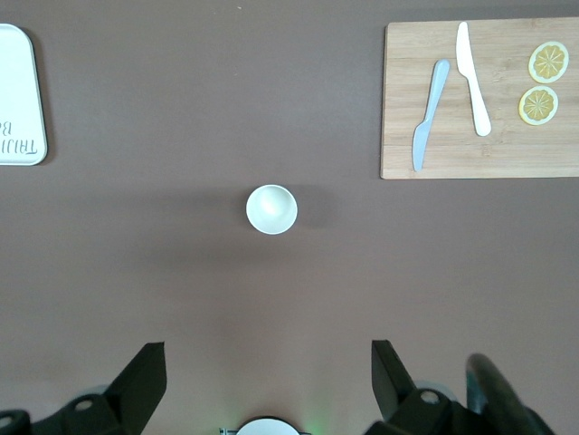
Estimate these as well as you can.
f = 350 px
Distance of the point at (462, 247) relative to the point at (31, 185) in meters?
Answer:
0.771 meters
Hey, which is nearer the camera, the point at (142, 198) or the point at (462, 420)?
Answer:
The point at (462, 420)
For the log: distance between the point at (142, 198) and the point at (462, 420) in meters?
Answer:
0.608 meters
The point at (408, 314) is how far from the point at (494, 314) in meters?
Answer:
0.158 meters
